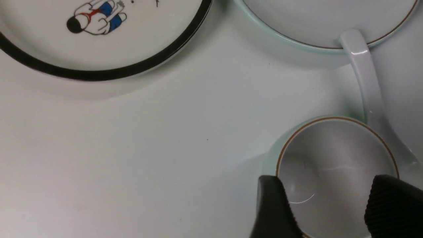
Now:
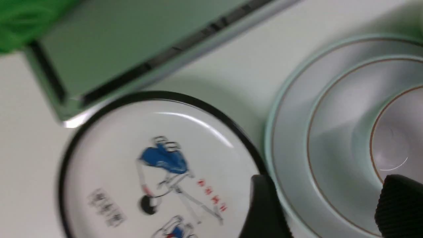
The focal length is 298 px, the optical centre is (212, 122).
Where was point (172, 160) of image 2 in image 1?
out of view
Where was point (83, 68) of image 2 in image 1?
out of view
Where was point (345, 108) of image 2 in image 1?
out of view
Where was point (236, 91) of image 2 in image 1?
out of view
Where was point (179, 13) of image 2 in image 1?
out of view
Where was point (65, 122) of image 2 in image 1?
out of view
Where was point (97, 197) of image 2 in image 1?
out of view
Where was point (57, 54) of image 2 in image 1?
out of view
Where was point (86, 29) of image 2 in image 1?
out of view
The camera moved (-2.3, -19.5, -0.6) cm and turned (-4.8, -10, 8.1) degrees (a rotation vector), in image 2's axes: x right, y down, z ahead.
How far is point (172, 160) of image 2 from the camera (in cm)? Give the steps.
Match in image 1: out of view, so can't triangulate
Estimated depth ≈ 25.3 cm
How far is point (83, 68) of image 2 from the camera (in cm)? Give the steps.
Match in image 1: out of view, so can't triangulate
Estimated depth ≈ 26.1 cm
